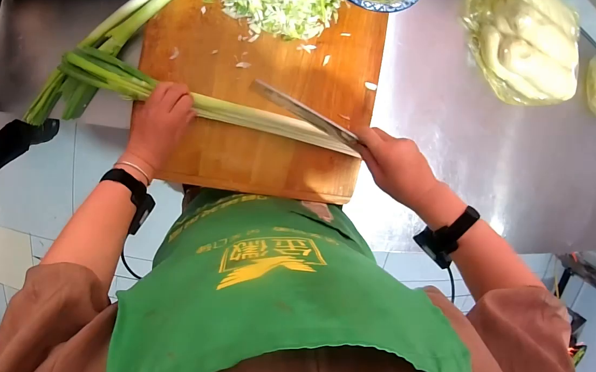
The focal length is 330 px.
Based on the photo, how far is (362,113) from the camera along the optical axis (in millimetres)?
601

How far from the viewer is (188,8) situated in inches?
19.12

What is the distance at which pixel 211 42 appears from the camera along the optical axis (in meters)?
0.513

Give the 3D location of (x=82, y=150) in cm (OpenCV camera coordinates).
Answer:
(-91.8, -14.4, 120.4)

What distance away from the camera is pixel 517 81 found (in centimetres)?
64.7

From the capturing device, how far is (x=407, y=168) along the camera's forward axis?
1.399 feet

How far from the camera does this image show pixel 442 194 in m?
0.409

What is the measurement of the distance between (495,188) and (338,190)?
1.579 ft

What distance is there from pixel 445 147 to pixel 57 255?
74.9cm

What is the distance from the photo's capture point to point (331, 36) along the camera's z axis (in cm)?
55.1

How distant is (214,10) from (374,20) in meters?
0.292

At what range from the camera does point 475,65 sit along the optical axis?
2.226 feet

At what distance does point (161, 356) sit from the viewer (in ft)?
0.528

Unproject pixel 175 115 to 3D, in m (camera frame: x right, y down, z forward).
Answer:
(-0.180, -0.104, 0.460)

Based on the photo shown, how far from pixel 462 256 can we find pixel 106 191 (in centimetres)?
46.9

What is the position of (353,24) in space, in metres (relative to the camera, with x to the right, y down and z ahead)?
(0.108, -0.292, 0.550)
